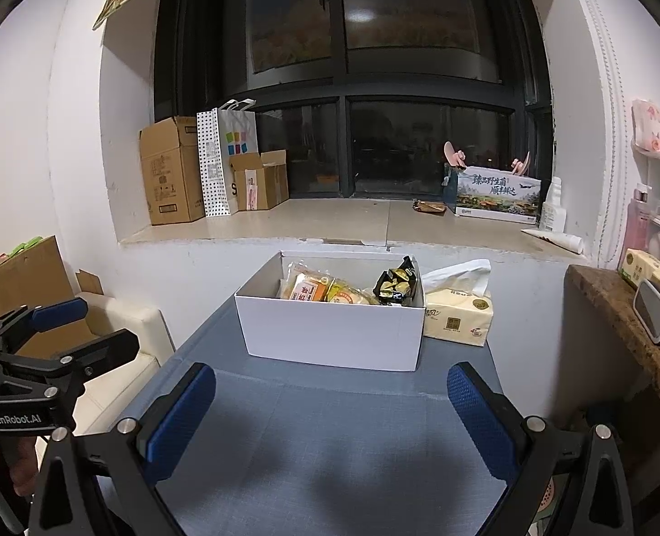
The scene depth at the surface at <132, 382> is 693 mm.
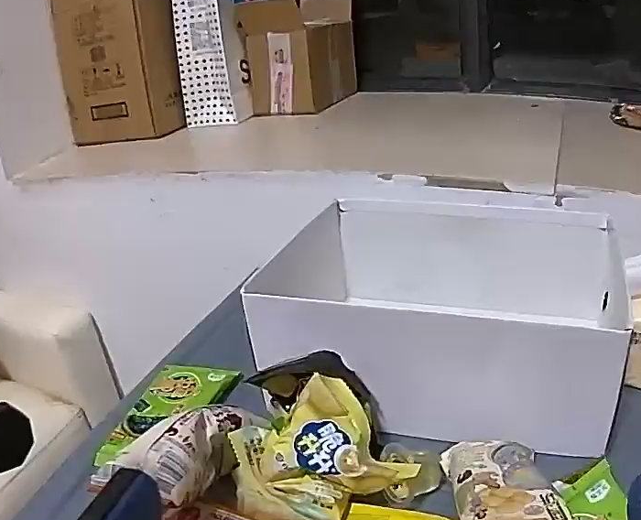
The scene depth at the surface at <109, 232> is 846 mm.
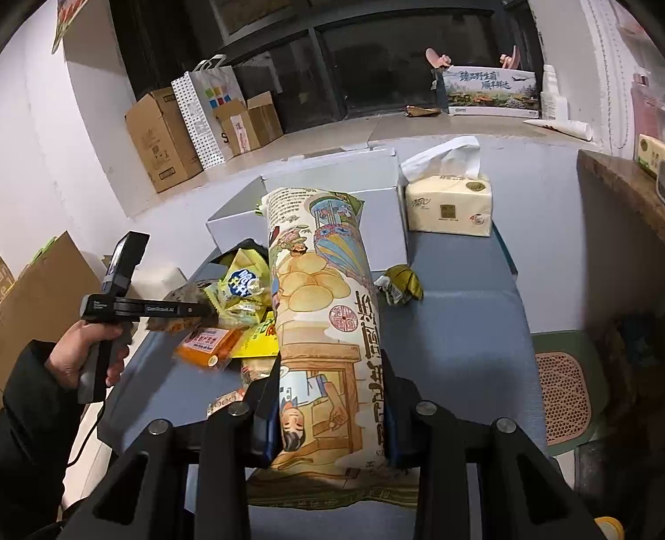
The scene depth at the surface at <306, 347> is 79 mm.
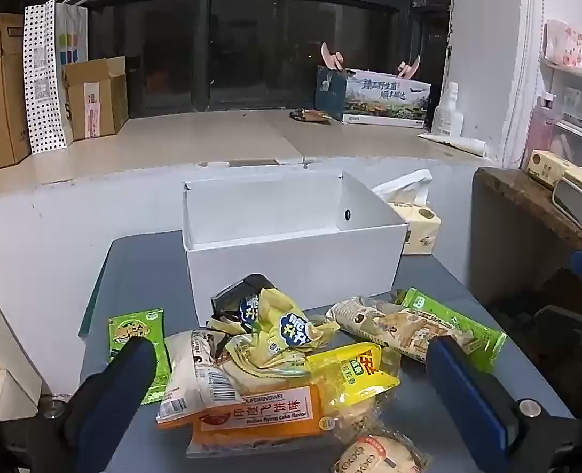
The scene depth at the surface at <281, 218> is 584 mm.
